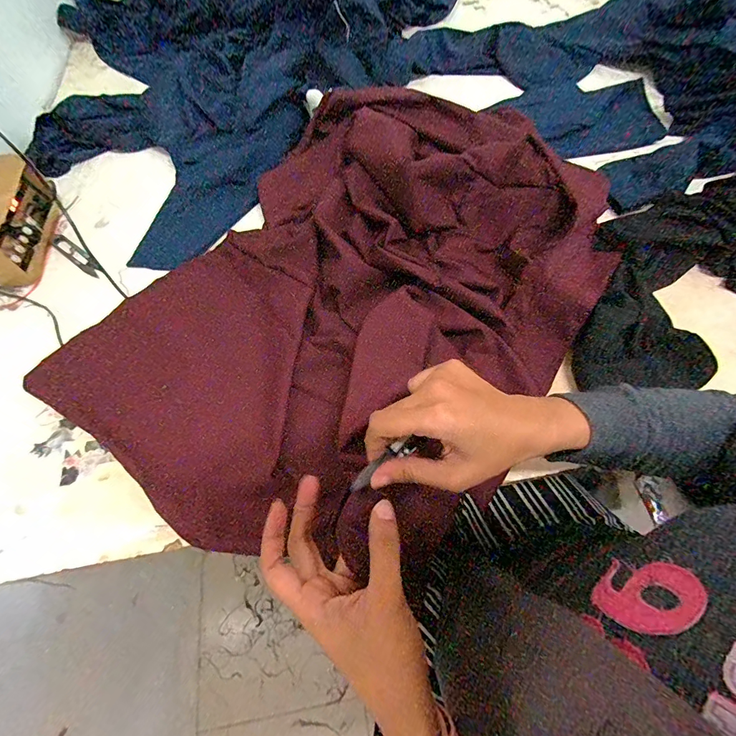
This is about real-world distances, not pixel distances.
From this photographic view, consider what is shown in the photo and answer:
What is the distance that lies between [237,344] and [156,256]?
0.236 metres

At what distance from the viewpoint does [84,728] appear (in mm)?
635

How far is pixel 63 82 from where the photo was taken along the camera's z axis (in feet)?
2.563

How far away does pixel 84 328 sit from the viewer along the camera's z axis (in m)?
0.494

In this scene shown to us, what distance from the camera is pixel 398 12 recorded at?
766 mm

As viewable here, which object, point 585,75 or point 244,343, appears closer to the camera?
point 244,343

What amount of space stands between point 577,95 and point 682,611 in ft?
2.884

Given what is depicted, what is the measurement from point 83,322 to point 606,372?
25.35 inches

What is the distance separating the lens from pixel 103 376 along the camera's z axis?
0.439 metres

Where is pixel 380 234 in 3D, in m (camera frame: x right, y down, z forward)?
(0.017, -0.173, 0.497)

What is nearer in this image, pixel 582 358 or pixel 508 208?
pixel 582 358

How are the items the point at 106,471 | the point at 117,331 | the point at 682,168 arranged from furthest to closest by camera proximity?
the point at 682,168 > the point at 117,331 > the point at 106,471

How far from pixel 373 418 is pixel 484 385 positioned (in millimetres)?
90

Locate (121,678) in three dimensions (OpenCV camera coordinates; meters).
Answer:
(-0.472, 0.595, 0.734)

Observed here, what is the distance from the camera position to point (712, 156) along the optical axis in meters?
0.572

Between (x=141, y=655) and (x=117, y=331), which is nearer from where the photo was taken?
(x=117, y=331)

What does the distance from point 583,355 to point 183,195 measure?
631mm

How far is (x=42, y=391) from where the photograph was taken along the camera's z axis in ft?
1.444

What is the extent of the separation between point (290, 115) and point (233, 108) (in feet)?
0.347

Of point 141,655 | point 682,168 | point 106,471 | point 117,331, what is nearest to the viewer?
point 106,471

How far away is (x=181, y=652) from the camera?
2.884 ft

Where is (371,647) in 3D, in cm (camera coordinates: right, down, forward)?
(0.2, 16.9, 23.2)

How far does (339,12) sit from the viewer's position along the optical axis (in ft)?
2.236
